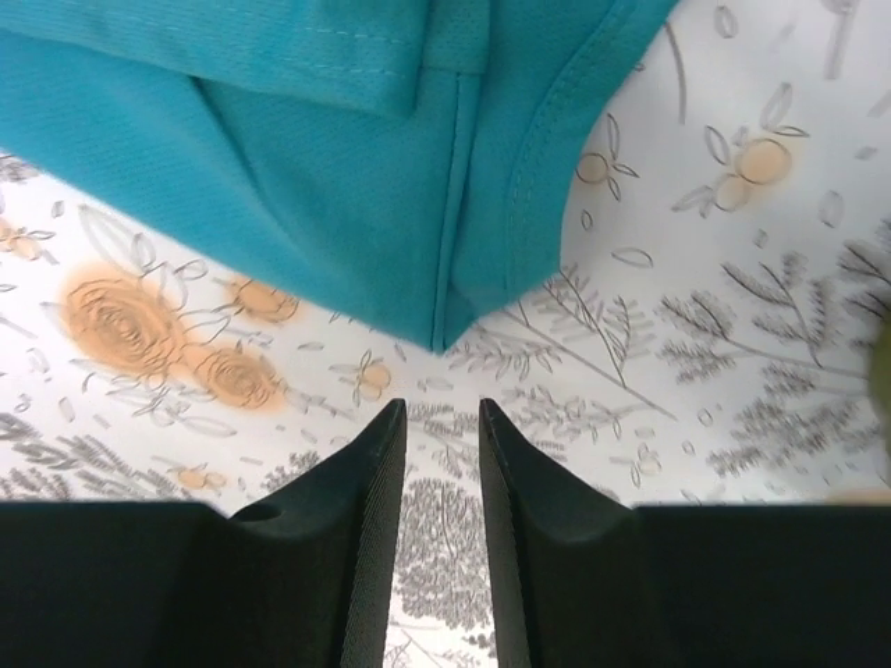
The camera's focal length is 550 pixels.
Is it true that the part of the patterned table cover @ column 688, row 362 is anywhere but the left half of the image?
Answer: yes
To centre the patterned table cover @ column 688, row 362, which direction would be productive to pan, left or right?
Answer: right
